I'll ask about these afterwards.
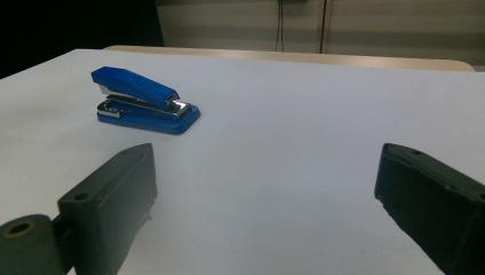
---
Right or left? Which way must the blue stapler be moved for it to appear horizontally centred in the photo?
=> Right.
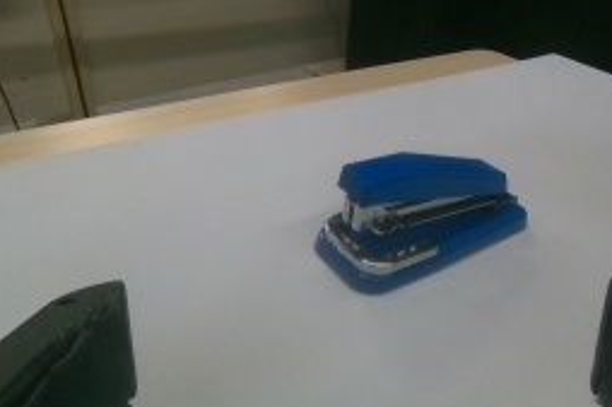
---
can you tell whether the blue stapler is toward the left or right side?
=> Right.
